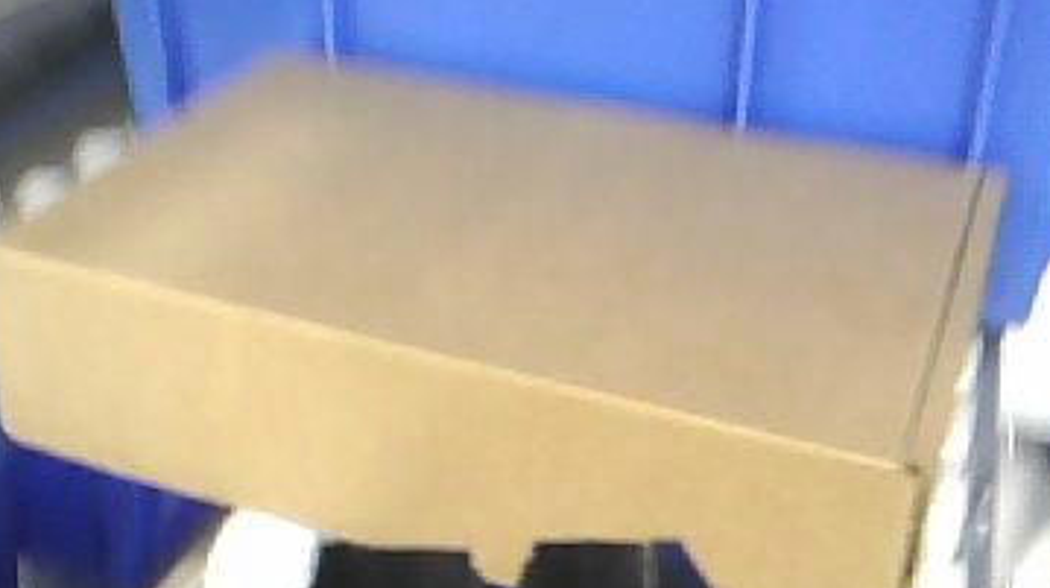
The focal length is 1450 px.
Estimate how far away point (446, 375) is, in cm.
30.8
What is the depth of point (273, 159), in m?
0.40
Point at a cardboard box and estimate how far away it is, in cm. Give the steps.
Location: (384, 308)
Edge pixels: (58, 204), (942, 431)
Apparent size = sqrt((942 - 58)^2 + (431 - 204)^2) = 913 px
True size ≈ 21.9 cm
Distance = focal length * true size / apparent size = 1450 * 21.9 / 913 = 34.8 cm
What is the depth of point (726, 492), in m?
0.29
